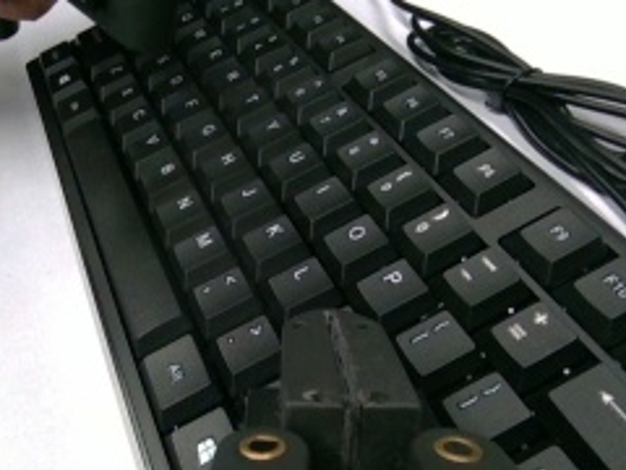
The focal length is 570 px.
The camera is 137 mm above the table.
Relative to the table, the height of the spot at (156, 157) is 18 mm.
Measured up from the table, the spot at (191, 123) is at 19 mm.
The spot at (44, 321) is 0 mm above the table.
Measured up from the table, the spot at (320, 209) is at 20 mm.
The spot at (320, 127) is 21 mm above the table.
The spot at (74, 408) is 0 mm above the table.
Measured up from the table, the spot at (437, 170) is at 19 mm.
